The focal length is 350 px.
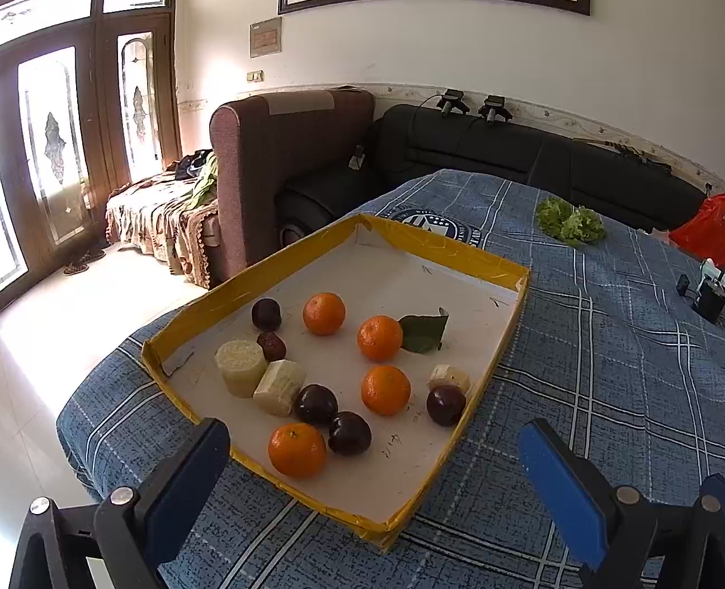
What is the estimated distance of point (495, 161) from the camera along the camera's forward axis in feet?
4.602

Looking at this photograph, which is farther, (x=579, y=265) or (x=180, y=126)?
(x=180, y=126)

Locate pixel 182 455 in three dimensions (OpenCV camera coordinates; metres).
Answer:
(-0.049, 0.042, 0.077)

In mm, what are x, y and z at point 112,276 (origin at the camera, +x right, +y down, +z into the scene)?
(-1630, -149, 1809)

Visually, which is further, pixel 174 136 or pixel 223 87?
pixel 174 136

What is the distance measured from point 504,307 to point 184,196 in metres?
1.919

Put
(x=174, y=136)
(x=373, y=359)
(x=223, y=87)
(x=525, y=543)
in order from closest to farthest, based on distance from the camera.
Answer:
(x=525, y=543) < (x=373, y=359) < (x=223, y=87) < (x=174, y=136)

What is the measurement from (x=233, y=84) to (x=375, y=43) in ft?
4.163

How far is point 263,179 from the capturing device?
1347 millimetres

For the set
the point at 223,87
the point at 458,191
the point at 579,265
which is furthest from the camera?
the point at 223,87

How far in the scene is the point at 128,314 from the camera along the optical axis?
4.951 feet

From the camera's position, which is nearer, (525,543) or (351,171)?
(525,543)

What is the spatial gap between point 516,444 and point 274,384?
176mm

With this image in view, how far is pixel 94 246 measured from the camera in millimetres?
2213

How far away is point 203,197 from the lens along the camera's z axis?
1.642 m

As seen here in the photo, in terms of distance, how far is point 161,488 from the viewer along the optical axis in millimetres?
63

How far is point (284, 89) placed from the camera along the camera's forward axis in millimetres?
2053

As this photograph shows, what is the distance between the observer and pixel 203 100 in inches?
96.46

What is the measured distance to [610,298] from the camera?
1.212ft

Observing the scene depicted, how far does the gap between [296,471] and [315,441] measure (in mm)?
22

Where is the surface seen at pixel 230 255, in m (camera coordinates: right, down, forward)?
(-0.617, -0.189, 1.522)

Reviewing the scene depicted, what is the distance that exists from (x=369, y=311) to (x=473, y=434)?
155 millimetres

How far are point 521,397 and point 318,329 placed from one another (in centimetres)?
17.9
